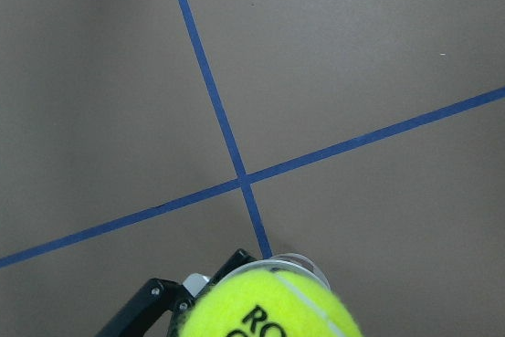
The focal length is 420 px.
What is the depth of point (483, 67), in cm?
42.3
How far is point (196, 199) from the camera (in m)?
0.448
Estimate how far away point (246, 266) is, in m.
0.221
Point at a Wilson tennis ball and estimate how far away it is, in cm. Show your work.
Position in the image: (264, 322)
Endpoints: (185, 321), (353, 321)
Size in the image = 353 - 185 = 168 px
Physical size ≈ 5.3 cm
Depth = focal length × physical size / size in the image = 420 × 5.3 / 168 = 13.2 cm
